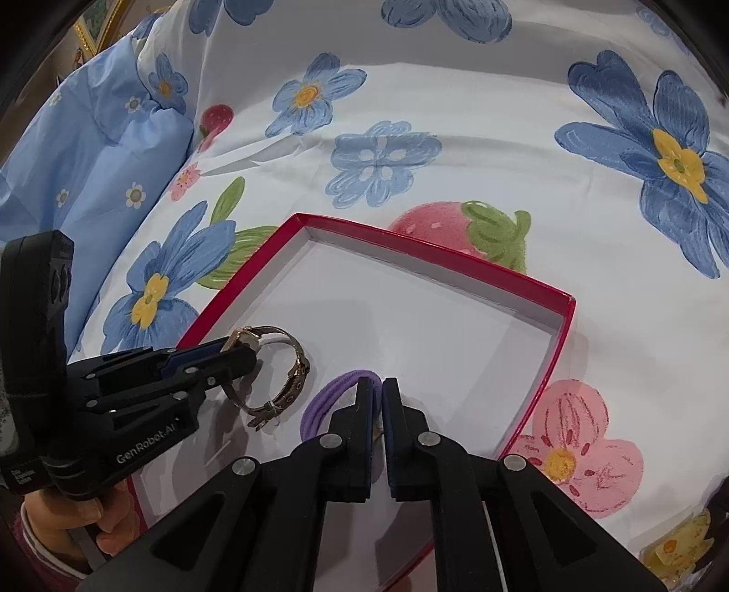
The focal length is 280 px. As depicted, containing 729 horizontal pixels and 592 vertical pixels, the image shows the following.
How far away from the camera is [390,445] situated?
81 mm

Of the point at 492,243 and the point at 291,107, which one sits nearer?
the point at 492,243

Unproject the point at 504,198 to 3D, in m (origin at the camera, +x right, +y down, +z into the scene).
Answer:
(0.086, -0.073, 0.155)

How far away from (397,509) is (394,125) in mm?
290

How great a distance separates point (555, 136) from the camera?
162mm

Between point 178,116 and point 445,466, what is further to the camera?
point 178,116

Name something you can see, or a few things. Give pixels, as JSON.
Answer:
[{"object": "red-rimmed white box", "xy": [557, 336]}, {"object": "blue pillow", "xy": [90, 150]}, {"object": "purple hair tie", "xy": [328, 396]}, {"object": "yellow clip", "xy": [674, 546]}]

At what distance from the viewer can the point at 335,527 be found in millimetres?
105

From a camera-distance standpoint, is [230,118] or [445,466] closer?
[445,466]

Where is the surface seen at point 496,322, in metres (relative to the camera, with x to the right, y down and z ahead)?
(0.065, 0.005, 0.134)

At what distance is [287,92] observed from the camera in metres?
0.281

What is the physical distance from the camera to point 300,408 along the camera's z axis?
148mm

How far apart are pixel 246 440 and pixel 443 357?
0.125m

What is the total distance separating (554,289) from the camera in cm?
10.3

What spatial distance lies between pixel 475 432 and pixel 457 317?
6.0 cm

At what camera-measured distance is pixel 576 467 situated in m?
0.084

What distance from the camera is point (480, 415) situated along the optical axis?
0.114 meters

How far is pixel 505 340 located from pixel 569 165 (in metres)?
0.148
